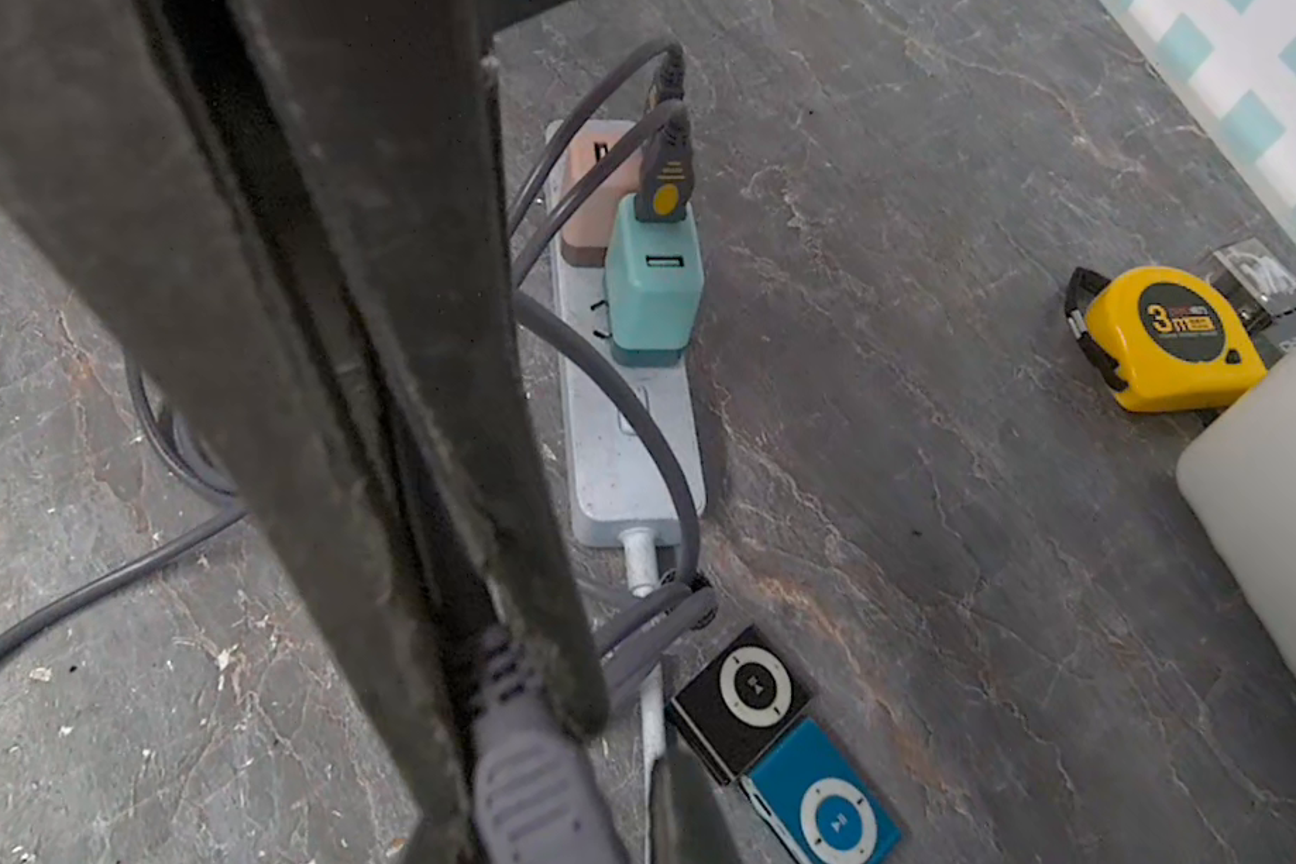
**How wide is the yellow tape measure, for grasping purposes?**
roughly 0.067 m

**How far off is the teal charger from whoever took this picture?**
0.310 m from the camera.

